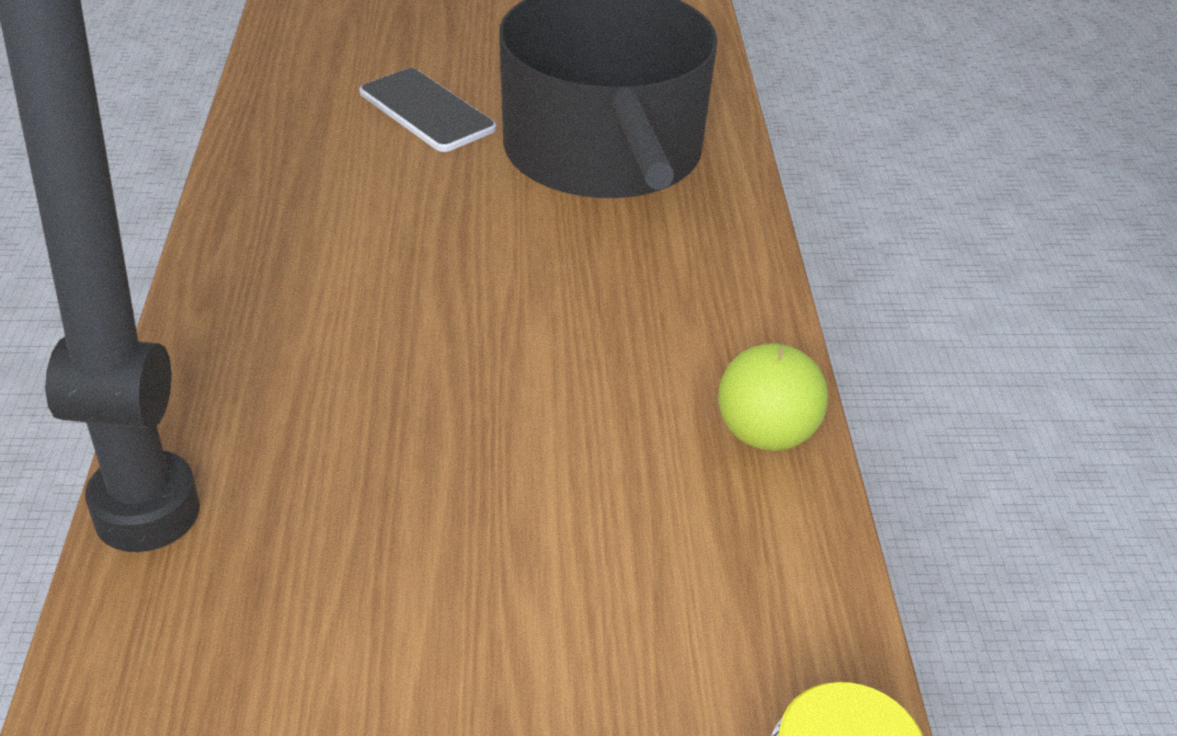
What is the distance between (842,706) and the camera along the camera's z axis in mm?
674

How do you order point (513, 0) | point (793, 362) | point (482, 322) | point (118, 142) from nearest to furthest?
point (793, 362)
point (482, 322)
point (513, 0)
point (118, 142)

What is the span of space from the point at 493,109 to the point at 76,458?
915 mm

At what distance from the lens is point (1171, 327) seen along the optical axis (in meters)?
2.15

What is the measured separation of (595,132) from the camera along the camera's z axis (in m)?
1.14

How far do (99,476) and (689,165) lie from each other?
1.992 feet

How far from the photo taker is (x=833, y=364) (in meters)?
2.05

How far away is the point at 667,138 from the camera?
116.5 cm

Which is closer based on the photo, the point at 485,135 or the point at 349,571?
the point at 349,571

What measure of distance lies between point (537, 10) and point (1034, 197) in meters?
1.48

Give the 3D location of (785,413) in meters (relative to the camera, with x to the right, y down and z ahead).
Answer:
(0.138, 0.032, 0.907)

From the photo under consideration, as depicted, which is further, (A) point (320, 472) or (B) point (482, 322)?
(B) point (482, 322)

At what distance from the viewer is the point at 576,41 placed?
4.235 feet

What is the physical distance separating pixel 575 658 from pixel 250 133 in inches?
26.59

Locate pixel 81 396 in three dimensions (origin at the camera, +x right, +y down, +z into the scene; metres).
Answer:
(-0.304, 0.017, 0.777)

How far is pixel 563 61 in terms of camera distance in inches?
51.13

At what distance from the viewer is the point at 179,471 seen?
2.853 feet
